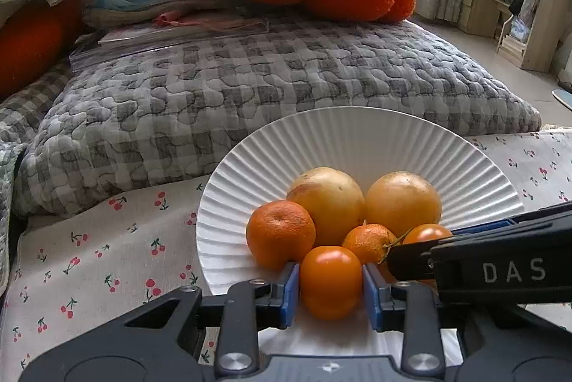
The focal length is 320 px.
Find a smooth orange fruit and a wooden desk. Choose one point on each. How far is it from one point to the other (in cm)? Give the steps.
Smooth orange fruit: at (330, 281), depth ≈ 14.6 cm
Wooden desk: at (545, 23), depth ≈ 133.3 cm
Gap across the image ≈ 161.8 cm
Depth gap = 133.3 - 14.6 = 118.7 cm
Total distance = √(gap across the image² + depth gap²) = √(161.8² + 118.7²) = 200.7 cm
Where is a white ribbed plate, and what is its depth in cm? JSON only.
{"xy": [361, 142], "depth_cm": 25.0}
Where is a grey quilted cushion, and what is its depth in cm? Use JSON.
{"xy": [276, 82], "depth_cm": 25.6}
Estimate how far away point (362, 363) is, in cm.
6.1
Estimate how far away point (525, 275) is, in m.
0.066
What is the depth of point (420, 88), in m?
0.289
